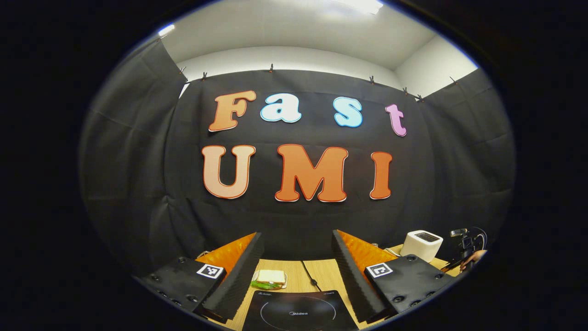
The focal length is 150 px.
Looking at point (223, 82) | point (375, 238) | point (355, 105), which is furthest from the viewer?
point (223, 82)

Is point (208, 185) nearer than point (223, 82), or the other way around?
point (208, 185)

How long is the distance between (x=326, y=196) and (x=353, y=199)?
14.4cm

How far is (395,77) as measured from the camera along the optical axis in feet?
5.124

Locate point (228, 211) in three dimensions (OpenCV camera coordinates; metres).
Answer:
(-0.352, 0.268, 0.708)

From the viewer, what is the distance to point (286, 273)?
49.4cm

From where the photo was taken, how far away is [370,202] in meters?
0.690

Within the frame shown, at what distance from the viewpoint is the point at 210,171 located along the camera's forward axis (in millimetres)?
716

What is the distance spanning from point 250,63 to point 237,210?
2.398 metres

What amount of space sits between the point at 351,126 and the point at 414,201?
2.160ft

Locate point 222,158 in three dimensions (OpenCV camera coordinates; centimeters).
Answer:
(-38.8, -5.7, 72.9)

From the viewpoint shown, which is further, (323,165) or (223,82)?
(223,82)

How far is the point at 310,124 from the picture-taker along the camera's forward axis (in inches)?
30.49

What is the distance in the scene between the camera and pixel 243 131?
30.12 inches

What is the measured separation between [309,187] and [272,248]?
1.393 feet

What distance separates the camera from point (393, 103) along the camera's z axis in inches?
32.20

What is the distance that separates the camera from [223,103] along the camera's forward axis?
0.840 m

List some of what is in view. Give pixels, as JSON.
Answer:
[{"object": "cable", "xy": [312, 280]}, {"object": "plate", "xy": [284, 286]}, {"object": "cooktop", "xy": [294, 312]}]
